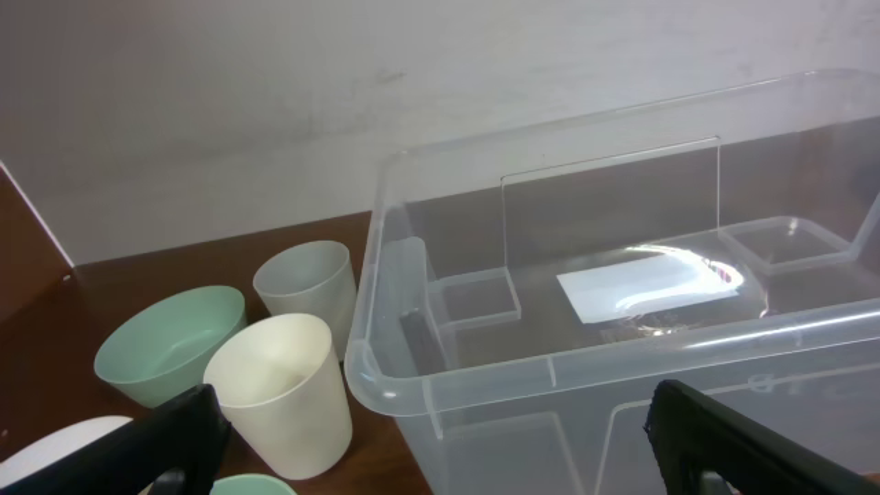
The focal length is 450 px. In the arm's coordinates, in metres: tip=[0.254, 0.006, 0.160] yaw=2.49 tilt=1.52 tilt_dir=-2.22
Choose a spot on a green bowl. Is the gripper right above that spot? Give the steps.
Green bowl: at (157, 351)
Where the gripper would land: below the picture
Gap right in the picture ≈ -0.289 m
Gap up in the picture ≈ 0.240 m
Picture right, in the arm's axes = (cos(yaw), sin(yaw)) = (cos(2.49), sin(2.49)) = (-0.795, 0.606)
Picture up, in the arm's axes = (-sin(yaw), cos(yaw)) = (-0.606, -0.795)
Move = gap right × picture right + gap up × picture up = -0.289 × (-0.795, 0.606) + 0.240 × (-0.606, -0.795) = (0.084, -0.366) m
New position = tip + move = (0.254, 0.006) + (0.084, -0.366) = (0.338, -0.360) m
Length of the move = √(0.084² + (-0.366)²) = 0.376 m
Lined up (within 0.02 m)? 0.376 ≥ 0.02, so no
